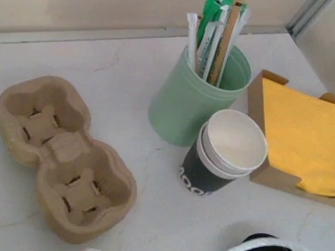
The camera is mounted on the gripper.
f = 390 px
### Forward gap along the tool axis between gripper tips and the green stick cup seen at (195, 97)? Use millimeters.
401

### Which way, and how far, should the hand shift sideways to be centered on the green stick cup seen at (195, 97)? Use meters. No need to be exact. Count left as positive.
-0.04

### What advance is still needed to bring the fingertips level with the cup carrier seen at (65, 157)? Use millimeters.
307

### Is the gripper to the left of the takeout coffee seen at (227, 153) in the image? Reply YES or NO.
YES

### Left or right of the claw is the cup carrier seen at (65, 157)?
left

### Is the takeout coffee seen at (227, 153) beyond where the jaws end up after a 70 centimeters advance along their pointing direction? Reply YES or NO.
NO

